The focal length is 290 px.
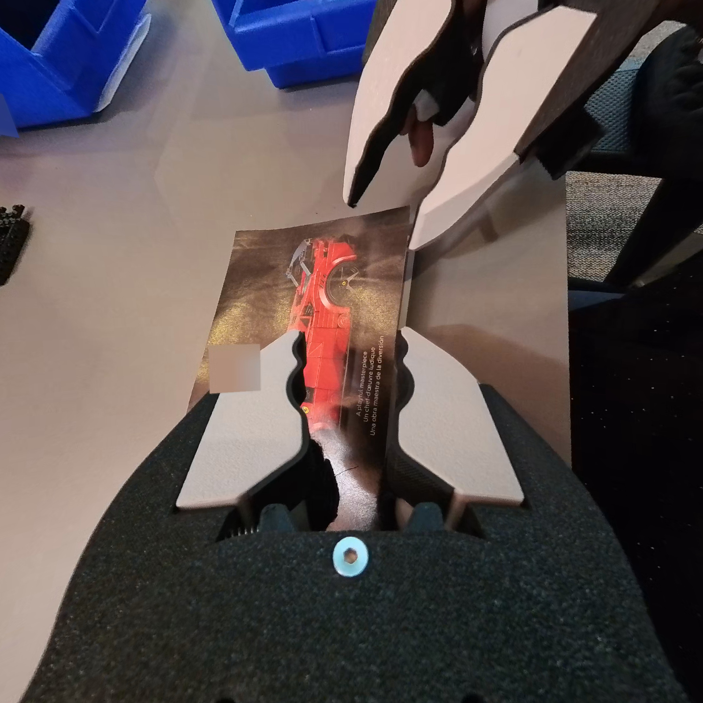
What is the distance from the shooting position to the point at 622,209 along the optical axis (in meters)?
0.866

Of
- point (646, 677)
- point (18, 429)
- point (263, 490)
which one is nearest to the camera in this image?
point (646, 677)

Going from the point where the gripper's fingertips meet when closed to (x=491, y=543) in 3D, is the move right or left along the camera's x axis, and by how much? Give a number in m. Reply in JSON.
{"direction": "right", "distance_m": 0.026}

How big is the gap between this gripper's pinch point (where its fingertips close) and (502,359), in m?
0.082

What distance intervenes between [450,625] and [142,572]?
0.052 meters

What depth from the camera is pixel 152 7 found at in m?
0.341

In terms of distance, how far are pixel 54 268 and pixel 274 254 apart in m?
0.206

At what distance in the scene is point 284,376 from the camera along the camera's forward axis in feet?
0.320

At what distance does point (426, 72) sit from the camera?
128 millimetres

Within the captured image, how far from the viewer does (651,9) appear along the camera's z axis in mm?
89

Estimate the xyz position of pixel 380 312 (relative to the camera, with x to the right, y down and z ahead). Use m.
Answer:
(0.016, -0.021, 0.161)

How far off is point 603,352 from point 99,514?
331 millimetres

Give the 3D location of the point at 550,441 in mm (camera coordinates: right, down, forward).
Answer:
(95, 43, 141)

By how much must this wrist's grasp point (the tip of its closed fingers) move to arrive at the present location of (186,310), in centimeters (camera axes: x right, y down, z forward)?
(-11.7, -2.0, 6.5)

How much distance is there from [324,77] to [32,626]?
0.417 metres

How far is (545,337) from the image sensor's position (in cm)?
15.4

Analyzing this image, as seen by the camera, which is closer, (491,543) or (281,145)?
(491,543)

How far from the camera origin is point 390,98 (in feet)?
0.424

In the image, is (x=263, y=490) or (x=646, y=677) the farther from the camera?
(x=263, y=490)

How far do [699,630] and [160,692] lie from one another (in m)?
0.199

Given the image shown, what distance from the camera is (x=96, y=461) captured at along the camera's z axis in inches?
7.48

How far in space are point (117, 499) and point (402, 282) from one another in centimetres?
14.1

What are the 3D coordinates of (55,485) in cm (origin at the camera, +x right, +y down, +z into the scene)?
(-19.2, 8.7, 19.1)

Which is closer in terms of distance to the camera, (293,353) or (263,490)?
(263,490)

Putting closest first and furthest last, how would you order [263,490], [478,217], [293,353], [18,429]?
[263,490]
[293,353]
[478,217]
[18,429]

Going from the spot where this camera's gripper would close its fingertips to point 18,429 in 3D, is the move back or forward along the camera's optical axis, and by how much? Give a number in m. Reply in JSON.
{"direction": "forward", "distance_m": 0.065}

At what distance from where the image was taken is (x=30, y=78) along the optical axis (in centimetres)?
25.3
